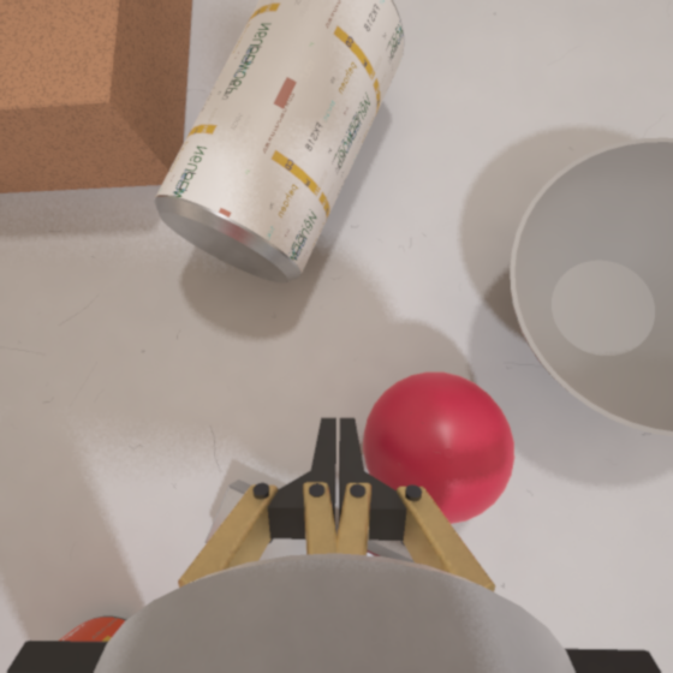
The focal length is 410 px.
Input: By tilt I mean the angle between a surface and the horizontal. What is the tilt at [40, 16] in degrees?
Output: 0
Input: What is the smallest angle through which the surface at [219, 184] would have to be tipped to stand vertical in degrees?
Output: 85
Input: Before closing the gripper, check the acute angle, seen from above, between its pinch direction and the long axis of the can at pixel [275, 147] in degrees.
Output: 67
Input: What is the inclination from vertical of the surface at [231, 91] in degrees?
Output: 71
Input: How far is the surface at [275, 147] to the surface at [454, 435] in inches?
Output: 5
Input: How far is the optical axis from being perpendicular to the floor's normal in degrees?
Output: 79
